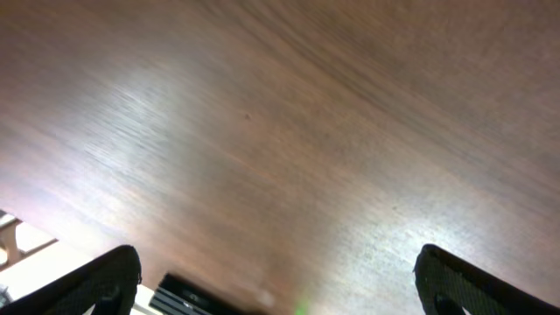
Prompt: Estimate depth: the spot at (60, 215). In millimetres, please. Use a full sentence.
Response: Seen from the camera, the spot at (60, 215) lies at a depth of 363 mm.

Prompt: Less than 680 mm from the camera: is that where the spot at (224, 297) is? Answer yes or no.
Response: Yes

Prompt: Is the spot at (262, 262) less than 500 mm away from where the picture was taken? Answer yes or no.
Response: Yes

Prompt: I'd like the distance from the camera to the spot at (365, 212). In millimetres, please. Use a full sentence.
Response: The camera's distance to the spot at (365, 212) comes out to 257 mm.

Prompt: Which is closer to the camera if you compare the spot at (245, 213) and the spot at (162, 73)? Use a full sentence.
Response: Comparing the spot at (245, 213) with the spot at (162, 73), the nearer to the camera is the spot at (162, 73).

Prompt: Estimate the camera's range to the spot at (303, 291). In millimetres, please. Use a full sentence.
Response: The photo places the spot at (303, 291) at a depth of 331 mm.

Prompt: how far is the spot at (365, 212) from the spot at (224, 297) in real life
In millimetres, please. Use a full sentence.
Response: The spot at (224, 297) and the spot at (365, 212) are 232 mm apart.

